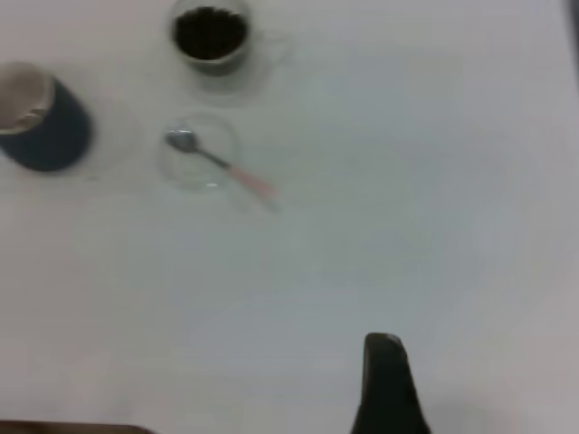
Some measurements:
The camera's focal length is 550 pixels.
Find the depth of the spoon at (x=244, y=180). Measured from the camera, the spoon at (x=244, y=180) is 55.8cm away.
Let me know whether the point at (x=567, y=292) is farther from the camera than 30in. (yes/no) no
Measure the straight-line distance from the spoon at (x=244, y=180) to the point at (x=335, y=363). The distance of the spoon at (x=244, y=180) from the point at (x=335, y=363) is about 20.0cm.
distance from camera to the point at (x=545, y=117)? From where the picture was taken, the point at (x=545, y=117) is about 55.1cm away.
